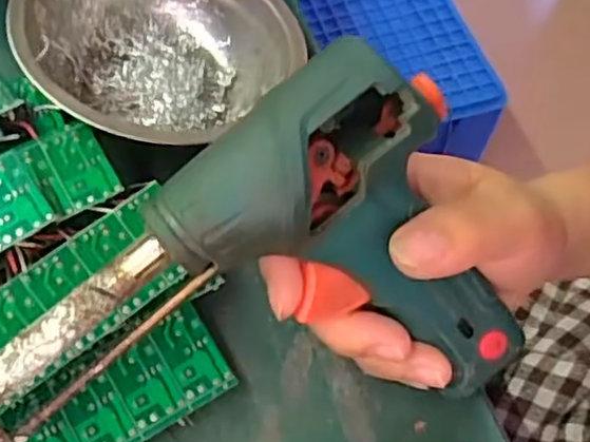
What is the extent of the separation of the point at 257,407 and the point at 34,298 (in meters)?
0.098

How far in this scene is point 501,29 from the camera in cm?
151.5

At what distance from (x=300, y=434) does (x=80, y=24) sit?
217 mm

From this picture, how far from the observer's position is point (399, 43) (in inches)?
40.15

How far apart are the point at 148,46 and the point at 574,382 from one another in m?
0.290

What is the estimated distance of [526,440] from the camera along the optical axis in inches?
16.04

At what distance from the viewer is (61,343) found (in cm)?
21.9

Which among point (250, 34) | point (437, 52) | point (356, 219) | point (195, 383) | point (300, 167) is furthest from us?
point (437, 52)

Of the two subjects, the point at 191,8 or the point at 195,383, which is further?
the point at 191,8

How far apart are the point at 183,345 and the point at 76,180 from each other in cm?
7.7

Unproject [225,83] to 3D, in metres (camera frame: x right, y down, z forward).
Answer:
(-0.035, -0.069, 0.364)

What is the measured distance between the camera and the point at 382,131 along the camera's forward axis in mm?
240

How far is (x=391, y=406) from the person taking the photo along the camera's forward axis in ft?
0.975

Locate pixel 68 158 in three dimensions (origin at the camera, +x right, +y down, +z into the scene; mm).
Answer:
(-91, -25, 288)

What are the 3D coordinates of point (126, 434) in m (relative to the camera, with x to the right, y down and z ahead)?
(-0.063, 0.079, 0.270)

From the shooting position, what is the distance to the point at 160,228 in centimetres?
21.7

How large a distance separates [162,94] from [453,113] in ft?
2.206

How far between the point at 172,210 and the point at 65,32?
170 mm

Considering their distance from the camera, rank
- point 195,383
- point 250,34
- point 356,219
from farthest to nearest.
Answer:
point 250,34 → point 195,383 → point 356,219

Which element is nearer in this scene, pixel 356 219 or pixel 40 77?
pixel 356 219

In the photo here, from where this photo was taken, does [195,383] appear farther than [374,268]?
Yes

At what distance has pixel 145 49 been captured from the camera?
365 mm

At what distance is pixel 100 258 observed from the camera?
0.885 feet
